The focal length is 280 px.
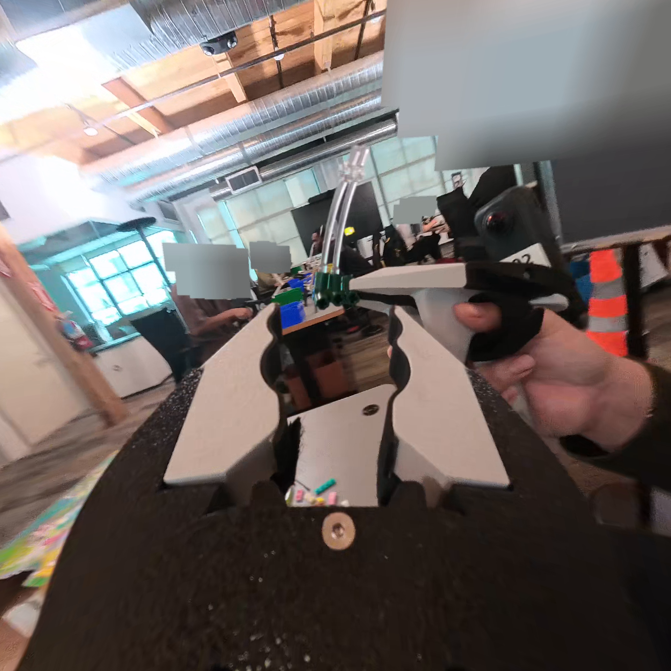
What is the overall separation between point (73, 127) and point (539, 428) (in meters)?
5.62

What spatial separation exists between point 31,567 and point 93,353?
14.881ft

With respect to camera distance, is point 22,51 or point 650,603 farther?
point 22,51

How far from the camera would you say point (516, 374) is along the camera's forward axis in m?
0.17

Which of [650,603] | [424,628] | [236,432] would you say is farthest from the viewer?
[650,603]

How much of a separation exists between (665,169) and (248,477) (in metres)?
0.77

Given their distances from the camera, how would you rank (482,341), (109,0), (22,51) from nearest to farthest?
(482,341) → (109,0) → (22,51)

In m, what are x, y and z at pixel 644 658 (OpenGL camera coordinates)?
(0.044, -0.046, -0.040)

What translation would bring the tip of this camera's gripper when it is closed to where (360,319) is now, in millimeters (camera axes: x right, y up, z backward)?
(311, 180, -3303)

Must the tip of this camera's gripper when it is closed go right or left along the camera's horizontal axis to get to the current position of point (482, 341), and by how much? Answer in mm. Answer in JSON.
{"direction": "right", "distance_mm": 88}

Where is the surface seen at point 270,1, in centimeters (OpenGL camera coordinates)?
(-43.7, 224.0, -188.7)

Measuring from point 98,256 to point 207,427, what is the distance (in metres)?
6.31

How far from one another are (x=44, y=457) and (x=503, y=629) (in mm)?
4451

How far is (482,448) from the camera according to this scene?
6.8cm

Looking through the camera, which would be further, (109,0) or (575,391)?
(109,0)

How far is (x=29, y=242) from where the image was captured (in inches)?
150.14

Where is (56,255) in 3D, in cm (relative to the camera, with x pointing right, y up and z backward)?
(-429.6, 123.5, -433.3)

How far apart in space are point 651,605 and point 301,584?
443 millimetres

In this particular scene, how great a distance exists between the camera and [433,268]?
0.508 ft

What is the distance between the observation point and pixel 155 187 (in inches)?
181.05

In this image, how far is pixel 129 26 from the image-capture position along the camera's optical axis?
1691 mm

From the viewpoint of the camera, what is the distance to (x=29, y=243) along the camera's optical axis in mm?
3971

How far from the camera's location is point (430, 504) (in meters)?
0.07

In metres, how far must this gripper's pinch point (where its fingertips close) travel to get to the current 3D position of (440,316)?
0.06

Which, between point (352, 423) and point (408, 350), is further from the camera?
point (352, 423)

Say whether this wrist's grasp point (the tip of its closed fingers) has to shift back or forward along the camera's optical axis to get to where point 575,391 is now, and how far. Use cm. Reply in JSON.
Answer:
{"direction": "forward", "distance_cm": 2.2}

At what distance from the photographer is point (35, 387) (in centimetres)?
369.6
